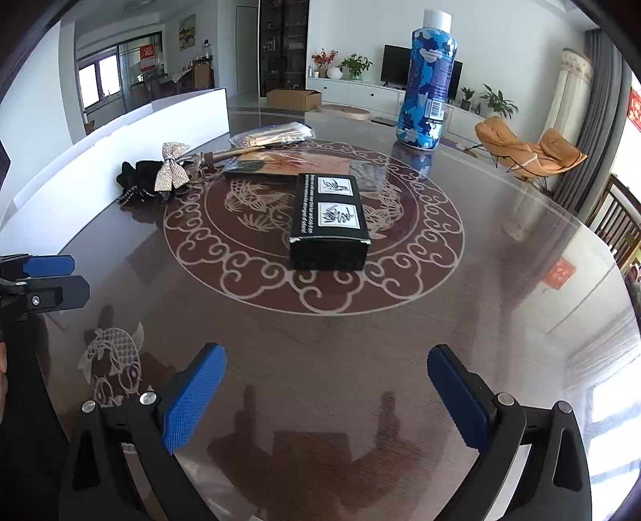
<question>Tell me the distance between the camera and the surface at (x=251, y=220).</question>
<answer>23.3 cm</answer>
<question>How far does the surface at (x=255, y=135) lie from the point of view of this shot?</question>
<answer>32.4 cm</answer>
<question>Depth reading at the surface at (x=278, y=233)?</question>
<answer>22.1 cm</answer>
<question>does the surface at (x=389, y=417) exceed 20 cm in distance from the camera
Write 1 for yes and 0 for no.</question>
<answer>0</answer>
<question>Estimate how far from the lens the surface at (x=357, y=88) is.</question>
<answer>222.1 cm</answer>
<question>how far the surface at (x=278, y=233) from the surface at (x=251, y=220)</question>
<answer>3.6 cm</answer>
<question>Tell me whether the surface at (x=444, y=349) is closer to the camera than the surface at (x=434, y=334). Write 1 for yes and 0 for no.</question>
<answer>1</answer>
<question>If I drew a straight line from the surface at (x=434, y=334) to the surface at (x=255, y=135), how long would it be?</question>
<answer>35.6 cm</answer>
